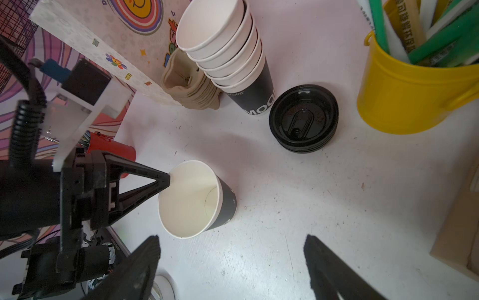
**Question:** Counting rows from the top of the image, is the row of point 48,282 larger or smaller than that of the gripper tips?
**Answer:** Larger

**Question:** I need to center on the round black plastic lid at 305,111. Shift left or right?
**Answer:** Right

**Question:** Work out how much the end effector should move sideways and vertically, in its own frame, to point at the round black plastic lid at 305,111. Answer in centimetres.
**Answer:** Right 11.1 centimetres; up 2.1 centimetres

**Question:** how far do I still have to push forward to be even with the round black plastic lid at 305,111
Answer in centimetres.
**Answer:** 19.2 centimetres

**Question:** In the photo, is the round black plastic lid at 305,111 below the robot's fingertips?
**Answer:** No

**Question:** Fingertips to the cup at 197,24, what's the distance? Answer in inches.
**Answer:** 9.0 inches

